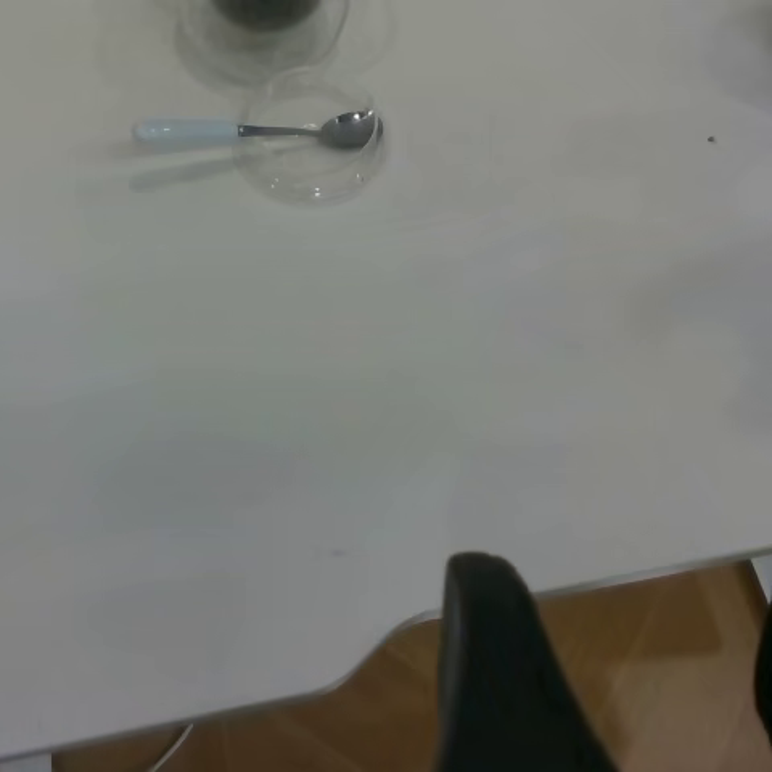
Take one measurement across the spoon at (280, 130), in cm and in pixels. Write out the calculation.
Physical size: about 14.7 cm
Endpoints: (134, 130), (381, 130)
Size in the image = 381 - 134 = 247 px
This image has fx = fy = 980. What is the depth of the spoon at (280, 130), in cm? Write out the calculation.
Distance from the camera = focal length * physical size / size in the image = 980 * 14.7 / 247 = 58.3 cm
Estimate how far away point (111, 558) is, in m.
0.48
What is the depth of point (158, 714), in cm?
45.7
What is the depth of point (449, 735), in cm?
8.7
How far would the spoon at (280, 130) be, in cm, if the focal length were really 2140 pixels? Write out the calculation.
Distance from the camera = focal length * physical size / size in the image = 2140 * 14.7 / 247 = 127.4 cm
